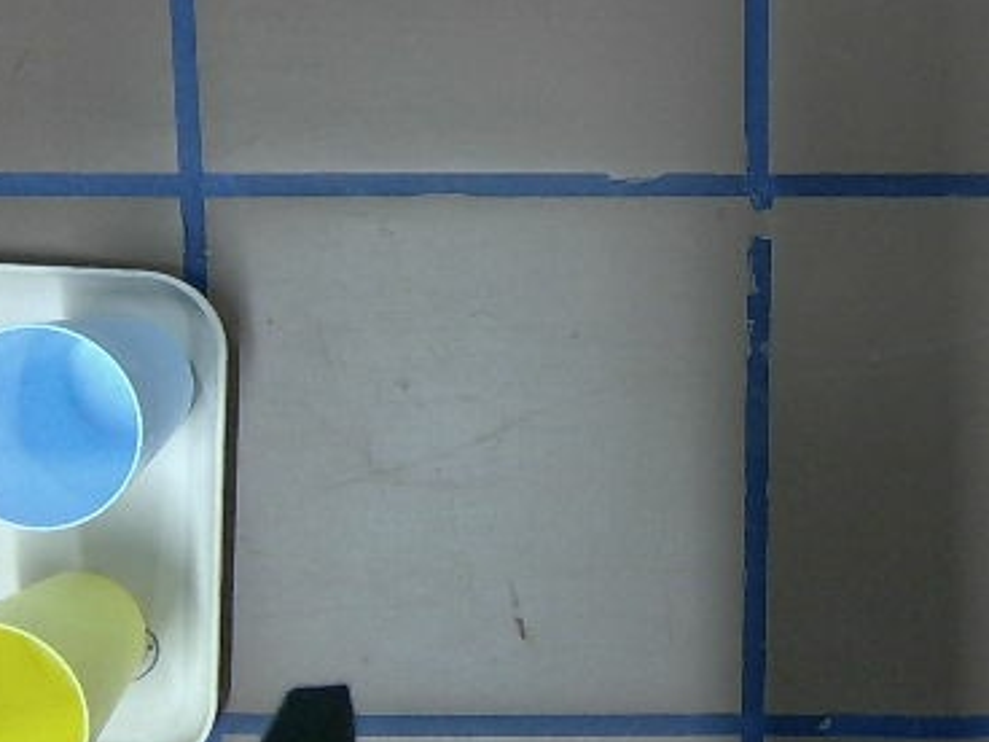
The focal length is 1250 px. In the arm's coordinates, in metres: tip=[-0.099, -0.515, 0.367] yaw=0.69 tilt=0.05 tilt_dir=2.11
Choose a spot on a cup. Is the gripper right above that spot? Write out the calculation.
Cup: pixel (55, 412)
Going straight down, the gripper lands at: (663, 336)
Offset right in the picture ≈ -0.249 m
Offset up in the picture ≈ -0.023 m
Picture right, in the arm's axes = (cos(yaw), sin(yaw)) = (cos(0.69), sin(0.69)) = (0.771, 0.637)
Picture up, in the arm's axes = (-sin(yaw), cos(yaw)) = (-0.637, 0.771)
Move = offset right · picture right + offset up · picture up = -0.249 · (0.771, 0.637) + (-0.023) · (-0.637, 0.771) = (-0.177, -0.176) m
New position = tip + move = (-0.099, -0.515) + (-0.177, -0.176) = (-0.276, -0.691) m
Length of the move = √((-0.177)² + (-0.176)²) = 0.250 m
Lined up (within 0.02 m)? 0.250 ≥ 0.02, so no
